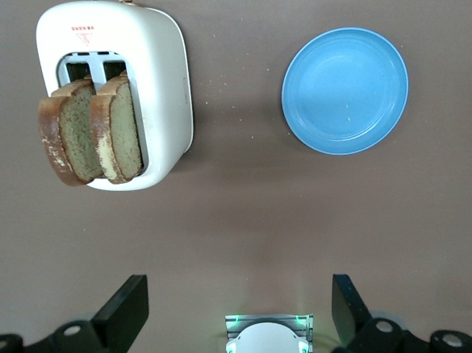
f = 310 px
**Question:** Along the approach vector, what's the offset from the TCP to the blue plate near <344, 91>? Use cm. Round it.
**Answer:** 36 cm

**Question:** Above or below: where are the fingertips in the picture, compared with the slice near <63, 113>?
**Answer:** below

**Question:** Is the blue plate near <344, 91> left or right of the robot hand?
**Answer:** right

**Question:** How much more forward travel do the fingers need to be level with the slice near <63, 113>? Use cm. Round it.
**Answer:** 15 cm

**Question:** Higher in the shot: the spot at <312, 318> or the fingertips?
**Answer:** the fingertips

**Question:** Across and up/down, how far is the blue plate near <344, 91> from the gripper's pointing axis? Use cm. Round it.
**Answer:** right by 15 cm / up by 15 cm

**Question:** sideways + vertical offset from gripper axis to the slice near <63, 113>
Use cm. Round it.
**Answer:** left by 18 cm / up by 10 cm

